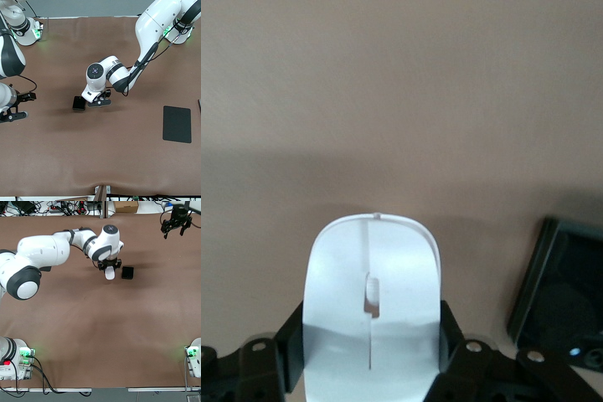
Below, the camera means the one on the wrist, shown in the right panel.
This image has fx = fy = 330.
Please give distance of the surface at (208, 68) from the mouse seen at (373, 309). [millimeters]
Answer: 157mm
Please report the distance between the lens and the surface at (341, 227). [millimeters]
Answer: 125mm
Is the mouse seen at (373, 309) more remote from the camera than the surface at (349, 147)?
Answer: no
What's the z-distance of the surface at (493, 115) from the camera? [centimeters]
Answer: 17.9cm
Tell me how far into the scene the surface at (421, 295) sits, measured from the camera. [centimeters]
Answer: 12.4cm
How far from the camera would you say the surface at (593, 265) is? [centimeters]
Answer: 17.8cm
